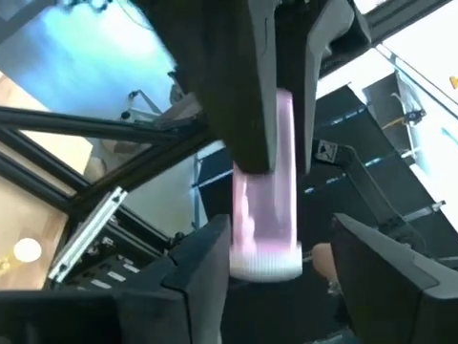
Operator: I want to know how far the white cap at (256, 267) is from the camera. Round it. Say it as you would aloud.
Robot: Four inches
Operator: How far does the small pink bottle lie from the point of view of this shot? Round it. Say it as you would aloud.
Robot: Four inches
